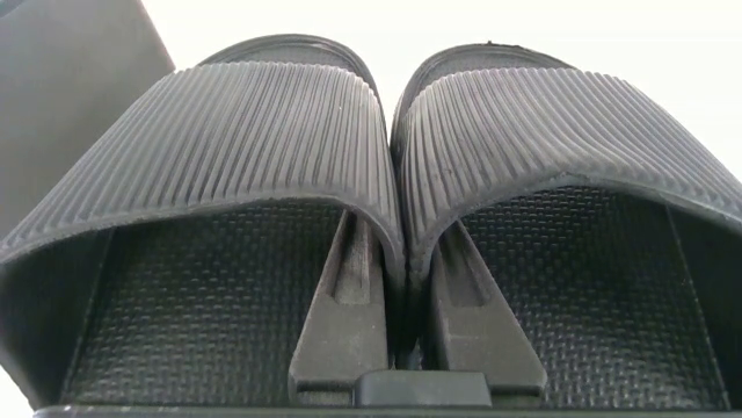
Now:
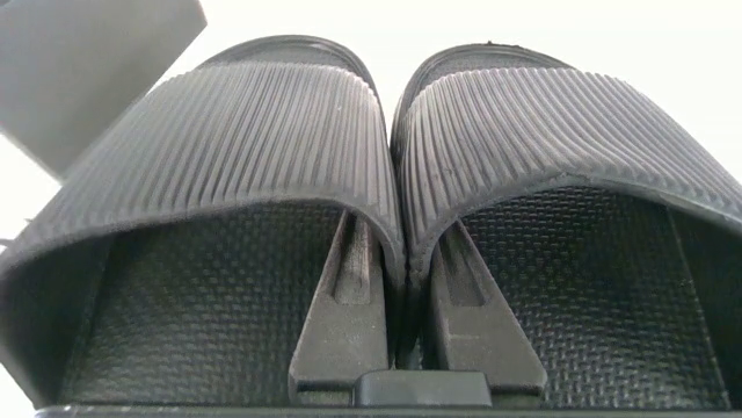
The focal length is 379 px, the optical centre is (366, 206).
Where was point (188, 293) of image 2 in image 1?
moved
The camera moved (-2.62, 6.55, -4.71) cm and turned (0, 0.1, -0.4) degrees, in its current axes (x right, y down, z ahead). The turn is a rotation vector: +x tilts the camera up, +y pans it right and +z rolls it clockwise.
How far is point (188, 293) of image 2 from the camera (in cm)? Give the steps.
Same point in image 1: it moved, so can't triangulate
Depth ≈ 11.1 cm
